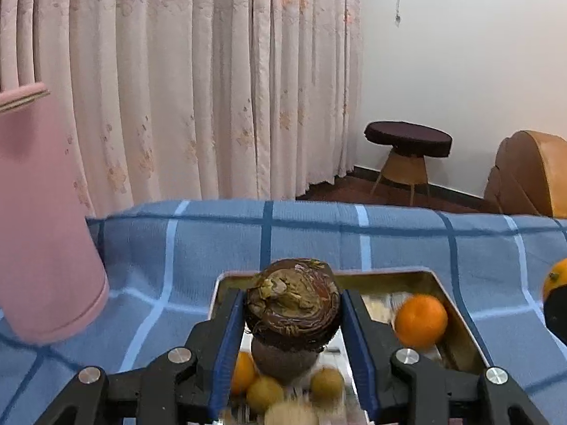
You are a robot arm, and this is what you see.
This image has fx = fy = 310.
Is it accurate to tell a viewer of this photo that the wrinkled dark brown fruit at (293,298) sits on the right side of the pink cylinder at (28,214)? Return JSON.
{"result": "yes"}
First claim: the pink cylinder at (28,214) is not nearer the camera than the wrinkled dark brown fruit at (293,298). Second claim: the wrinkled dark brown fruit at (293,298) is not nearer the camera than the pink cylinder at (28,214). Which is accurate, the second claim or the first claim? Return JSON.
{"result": "the first claim"}
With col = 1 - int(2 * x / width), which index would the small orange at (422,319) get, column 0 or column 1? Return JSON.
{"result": "column 0"}
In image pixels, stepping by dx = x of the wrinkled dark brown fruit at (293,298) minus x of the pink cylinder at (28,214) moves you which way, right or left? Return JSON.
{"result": "right"}
